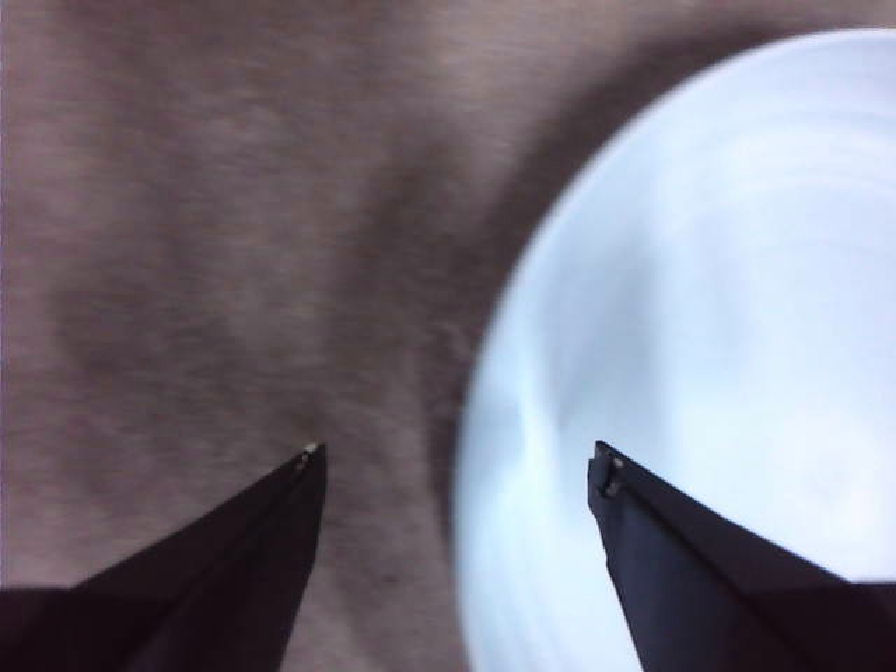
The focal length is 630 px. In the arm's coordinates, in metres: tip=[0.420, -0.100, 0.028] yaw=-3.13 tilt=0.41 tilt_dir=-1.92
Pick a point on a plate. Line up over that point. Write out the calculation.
Plate: pixel (700, 352)
Where the gripper would land: (443, 447)
Offset right in the picture ≈ 0.065 m
Offset up in the picture ≈ 0.023 m
Picture right, in the arm's axes = (cos(yaw), sin(yaw)) = (cos(-3.13), sin(-3.13)) = (-1.000, -0.012)
Picture up, in the arm's axes = (-sin(yaw), cos(yaw)) = (0.012, -1.000)
Move = offset right × picture right + offset up × picture up = 0.065 × (-1.000, -0.012) + 0.023 × (0.012, -1.000) = (-0.065, -0.024) m
New position = tip + move = (0.420, -0.100) + (-0.065, -0.024) = (0.355, -0.124) m
Length of the move = √((-0.065)² + (-0.024)²) = 0.069 m
Lined up already (within 0.02 m)? 0.069 ≥ 0.02, so no
